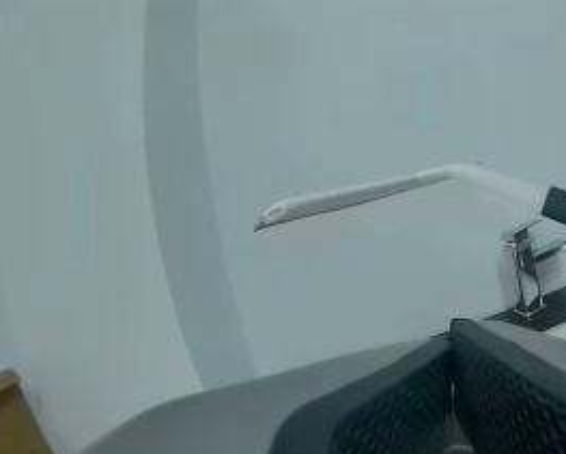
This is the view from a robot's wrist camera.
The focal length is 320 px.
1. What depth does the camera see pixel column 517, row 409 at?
approximately 6.4 centimetres
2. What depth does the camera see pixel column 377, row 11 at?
approximately 56.5 centimetres
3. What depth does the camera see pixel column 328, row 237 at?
approximately 62.8 centimetres
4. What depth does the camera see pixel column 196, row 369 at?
approximately 48.3 centimetres
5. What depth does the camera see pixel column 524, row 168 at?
approximately 51.5 centimetres
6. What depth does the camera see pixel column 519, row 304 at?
approximately 51.8 centimetres
